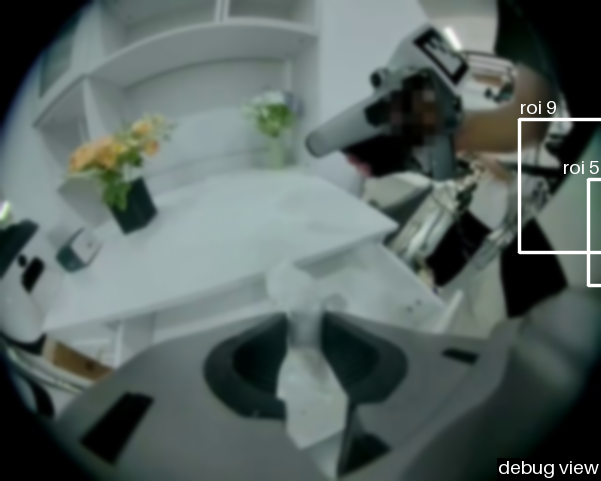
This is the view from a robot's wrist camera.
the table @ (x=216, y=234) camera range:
23.7 centimetres
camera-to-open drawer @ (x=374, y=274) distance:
32.4 centimetres
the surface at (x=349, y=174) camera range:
84.1 centimetres
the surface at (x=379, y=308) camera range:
26.3 centimetres
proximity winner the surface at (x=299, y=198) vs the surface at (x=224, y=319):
the surface at (x=224, y=319)
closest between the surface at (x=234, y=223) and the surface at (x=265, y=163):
the surface at (x=234, y=223)
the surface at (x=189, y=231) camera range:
24.5 centimetres
